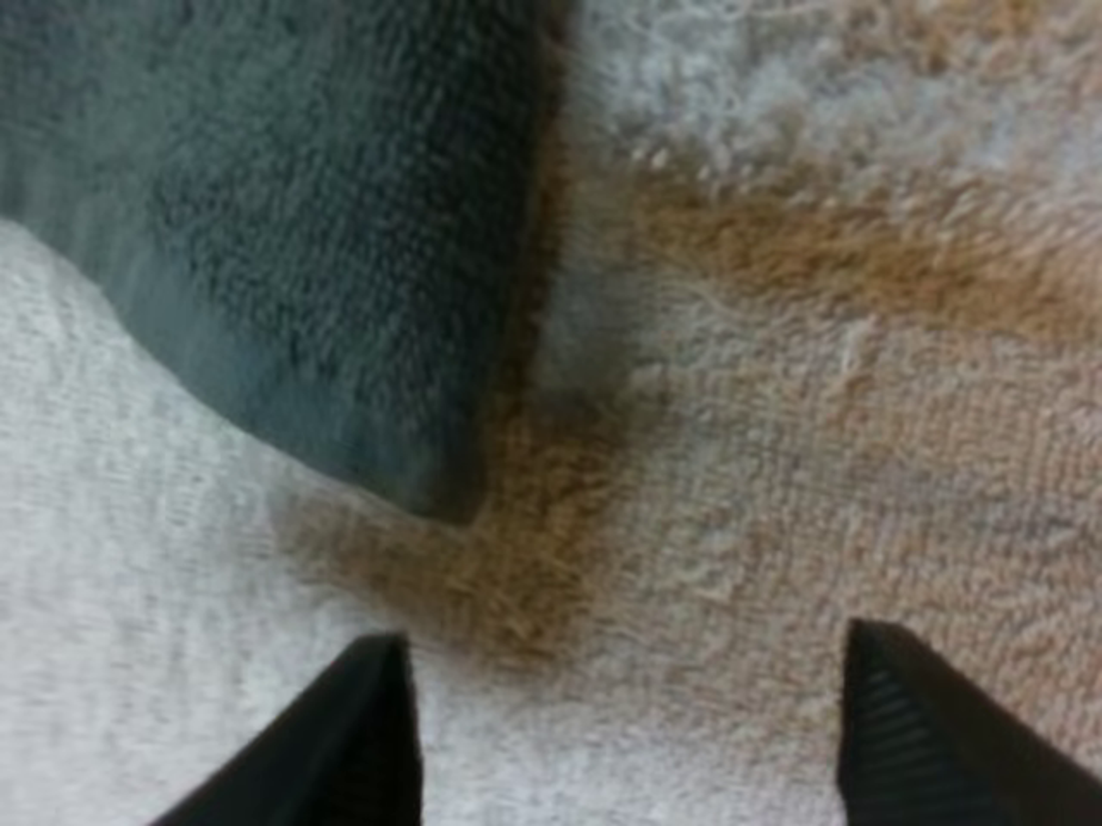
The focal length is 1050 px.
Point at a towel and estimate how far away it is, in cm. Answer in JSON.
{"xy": [257, 209], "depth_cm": 14.1}
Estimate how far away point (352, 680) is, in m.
0.128
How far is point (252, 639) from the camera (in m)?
0.170
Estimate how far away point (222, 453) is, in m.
0.162
